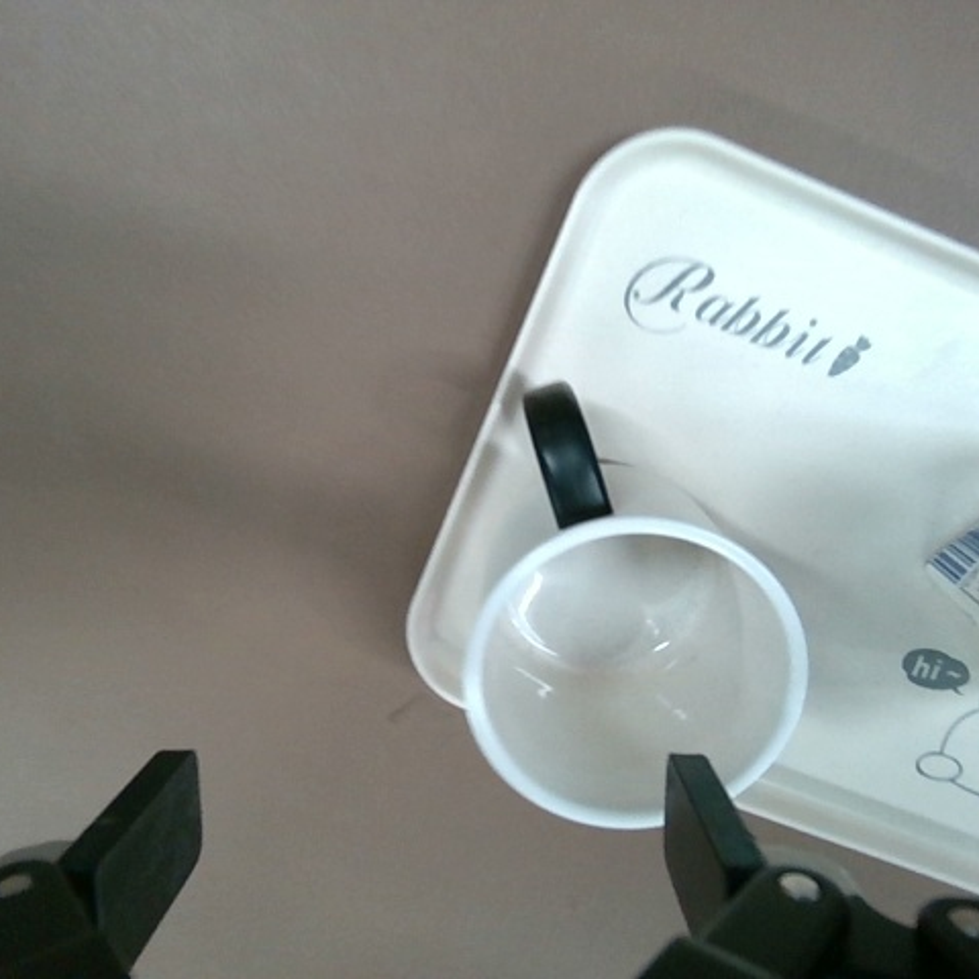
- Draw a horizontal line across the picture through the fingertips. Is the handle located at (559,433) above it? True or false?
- true
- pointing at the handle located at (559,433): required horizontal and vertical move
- right 3.2 cm, up 7.5 cm
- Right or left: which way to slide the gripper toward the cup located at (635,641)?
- right
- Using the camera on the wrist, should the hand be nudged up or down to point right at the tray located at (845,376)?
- up
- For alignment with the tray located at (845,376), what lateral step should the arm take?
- right 14.0 cm
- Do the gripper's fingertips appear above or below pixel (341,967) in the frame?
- above
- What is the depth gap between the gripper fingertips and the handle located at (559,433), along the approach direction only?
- around 6.1 cm
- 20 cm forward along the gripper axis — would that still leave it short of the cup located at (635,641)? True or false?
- false
